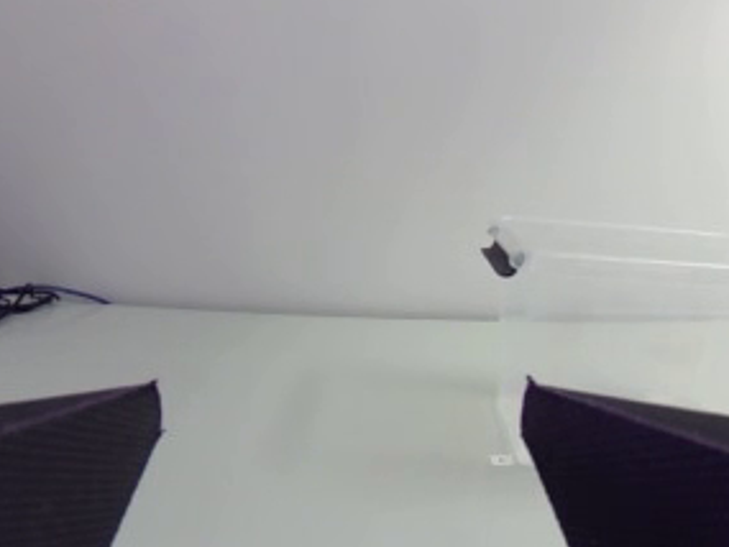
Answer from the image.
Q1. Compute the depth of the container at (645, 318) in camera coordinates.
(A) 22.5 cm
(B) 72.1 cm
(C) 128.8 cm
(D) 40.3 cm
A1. D

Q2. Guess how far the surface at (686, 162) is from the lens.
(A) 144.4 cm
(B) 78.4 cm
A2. B

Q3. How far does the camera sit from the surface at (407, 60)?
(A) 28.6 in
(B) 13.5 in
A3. A

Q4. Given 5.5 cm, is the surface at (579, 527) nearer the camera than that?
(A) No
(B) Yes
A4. A

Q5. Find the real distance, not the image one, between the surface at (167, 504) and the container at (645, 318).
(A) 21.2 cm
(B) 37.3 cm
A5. B

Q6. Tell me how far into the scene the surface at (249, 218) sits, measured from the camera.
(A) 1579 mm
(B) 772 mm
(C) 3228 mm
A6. B

